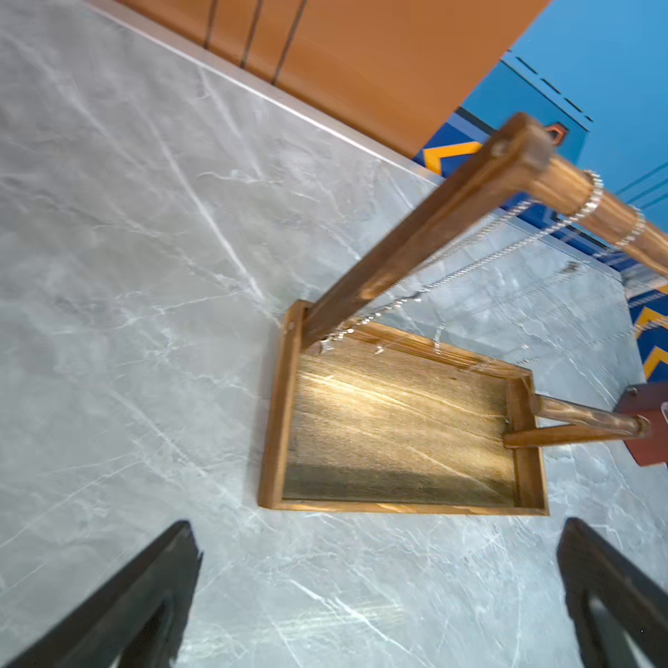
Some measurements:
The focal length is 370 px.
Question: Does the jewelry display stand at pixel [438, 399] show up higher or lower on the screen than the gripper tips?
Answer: The jewelry display stand at pixel [438, 399] is higher in the photo.

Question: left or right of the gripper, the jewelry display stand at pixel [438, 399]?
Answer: It's right for the jewelry display stand.

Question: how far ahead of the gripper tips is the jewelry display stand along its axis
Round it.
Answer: That'd be 10 inches.

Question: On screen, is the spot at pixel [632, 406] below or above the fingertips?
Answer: The spot at pixel [632, 406] appears above the fingertips in the picture.

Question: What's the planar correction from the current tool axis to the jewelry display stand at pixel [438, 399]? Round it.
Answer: Shift 2 inches right and 6 inches down.

